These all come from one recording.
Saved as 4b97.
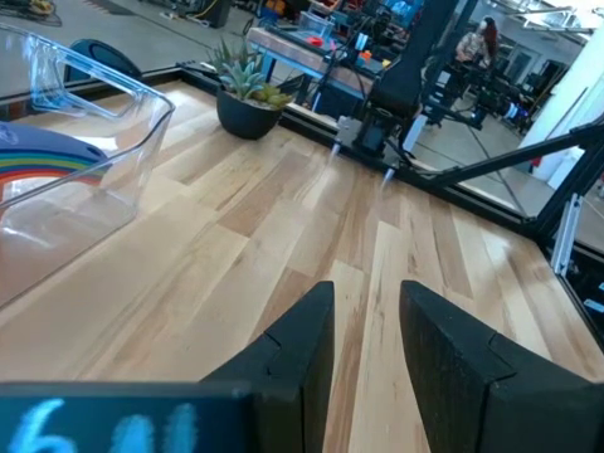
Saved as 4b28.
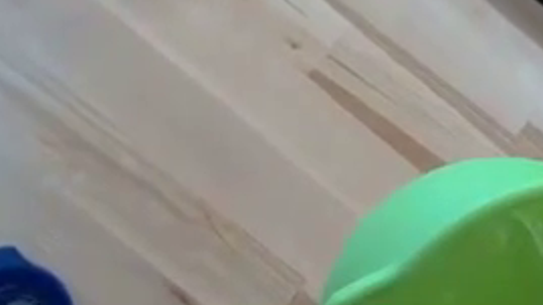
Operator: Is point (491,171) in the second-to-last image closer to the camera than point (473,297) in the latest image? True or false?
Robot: false
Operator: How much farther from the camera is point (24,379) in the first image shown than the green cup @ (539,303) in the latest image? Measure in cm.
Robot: 10.3
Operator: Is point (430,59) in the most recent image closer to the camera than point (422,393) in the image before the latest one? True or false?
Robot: false
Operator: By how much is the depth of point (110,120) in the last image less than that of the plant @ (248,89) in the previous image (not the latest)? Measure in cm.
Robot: 25.0
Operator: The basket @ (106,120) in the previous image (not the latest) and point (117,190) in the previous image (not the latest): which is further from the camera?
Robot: basket @ (106,120) in the previous image (not the latest)
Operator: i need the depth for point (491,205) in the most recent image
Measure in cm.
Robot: 10.3
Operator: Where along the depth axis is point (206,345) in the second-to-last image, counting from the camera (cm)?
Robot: 29.3
